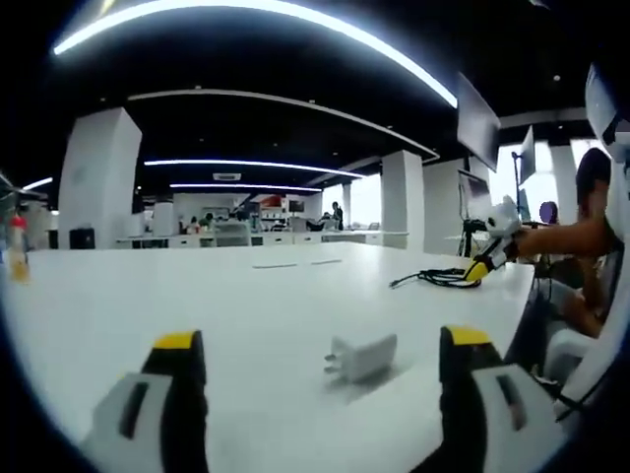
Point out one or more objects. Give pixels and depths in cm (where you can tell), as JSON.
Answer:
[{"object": "small white charger adapter", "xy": [362, 357], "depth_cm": 13.2}, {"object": "cable", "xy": [433, 279]}, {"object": "bottle", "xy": [16, 251]}, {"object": "white table", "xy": [225, 296], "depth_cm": 33.6}]

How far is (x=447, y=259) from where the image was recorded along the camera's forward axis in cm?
67.1

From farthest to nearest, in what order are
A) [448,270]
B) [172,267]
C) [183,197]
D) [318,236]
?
[183,197], [318,236], [172,267], [448,270]

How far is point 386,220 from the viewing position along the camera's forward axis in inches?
189.62

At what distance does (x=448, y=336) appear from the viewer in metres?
0.078

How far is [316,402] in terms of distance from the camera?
113mm

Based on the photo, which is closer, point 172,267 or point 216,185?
point 172,267

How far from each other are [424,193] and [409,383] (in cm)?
582.2

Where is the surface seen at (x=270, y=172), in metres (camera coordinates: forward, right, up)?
(5.784, -1.427, 1.824)

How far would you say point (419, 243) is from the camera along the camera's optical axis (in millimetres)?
4448

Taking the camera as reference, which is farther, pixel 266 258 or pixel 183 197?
pixel 183 197

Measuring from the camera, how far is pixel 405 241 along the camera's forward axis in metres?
4.252

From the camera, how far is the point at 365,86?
7.699ft

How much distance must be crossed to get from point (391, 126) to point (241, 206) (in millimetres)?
4671

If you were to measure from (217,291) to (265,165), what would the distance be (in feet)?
17.366

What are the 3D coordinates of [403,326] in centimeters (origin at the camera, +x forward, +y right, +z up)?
(22.7, 10.6, -11.5)

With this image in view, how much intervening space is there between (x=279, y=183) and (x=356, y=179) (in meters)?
2.362

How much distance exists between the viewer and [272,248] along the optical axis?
1.061m
